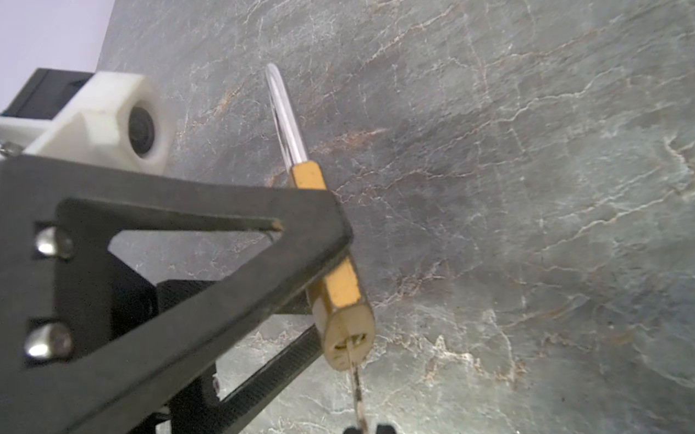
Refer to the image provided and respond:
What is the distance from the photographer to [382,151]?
0.689ft

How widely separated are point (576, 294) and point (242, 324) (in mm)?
121

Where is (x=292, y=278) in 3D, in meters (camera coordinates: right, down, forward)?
(-0.013, 0.014, 0.086)

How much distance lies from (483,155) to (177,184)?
132 mm

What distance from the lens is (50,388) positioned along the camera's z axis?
6.7 centimetres

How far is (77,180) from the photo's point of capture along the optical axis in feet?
0.298

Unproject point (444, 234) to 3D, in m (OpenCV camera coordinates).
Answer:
(0.047, 0.008, 0.174)

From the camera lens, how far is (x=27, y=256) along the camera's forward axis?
0.257 ft

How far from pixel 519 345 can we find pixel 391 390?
0.063 metres

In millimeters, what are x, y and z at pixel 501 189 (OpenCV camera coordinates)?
(69, -11, 162)

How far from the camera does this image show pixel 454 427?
0.489ft

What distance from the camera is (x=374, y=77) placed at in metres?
0.229

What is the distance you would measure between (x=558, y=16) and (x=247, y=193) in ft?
0.520

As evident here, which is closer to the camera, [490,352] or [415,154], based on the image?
[490,352]

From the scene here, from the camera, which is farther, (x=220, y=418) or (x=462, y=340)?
(x=462, y=340)

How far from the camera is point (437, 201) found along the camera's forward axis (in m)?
0.180

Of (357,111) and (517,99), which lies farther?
(357,111)

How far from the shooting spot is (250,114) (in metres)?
0.306

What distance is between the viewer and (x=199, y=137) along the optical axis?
35.3cm

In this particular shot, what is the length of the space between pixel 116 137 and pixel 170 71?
0.332 m

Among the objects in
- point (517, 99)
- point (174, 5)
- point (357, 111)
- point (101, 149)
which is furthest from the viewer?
point (174, 5)

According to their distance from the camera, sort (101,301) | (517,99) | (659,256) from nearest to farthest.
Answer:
(101,301), (659,256), (517,99)

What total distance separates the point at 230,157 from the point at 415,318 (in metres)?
0.208
